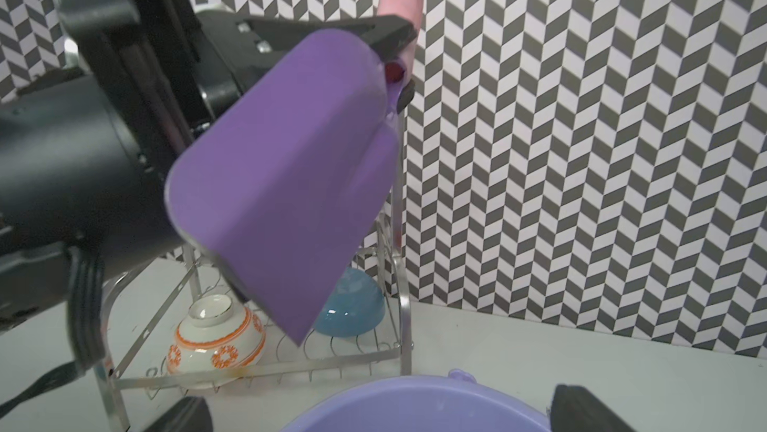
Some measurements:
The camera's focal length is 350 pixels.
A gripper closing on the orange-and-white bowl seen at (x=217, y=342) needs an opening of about 9.7 cm.
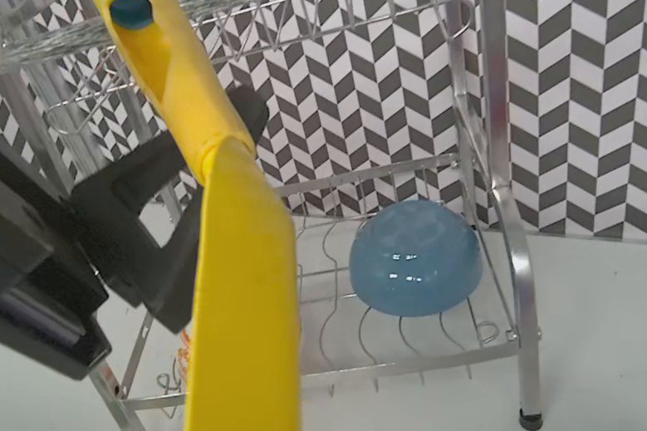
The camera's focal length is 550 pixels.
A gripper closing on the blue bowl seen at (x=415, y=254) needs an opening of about 10.5 cm.
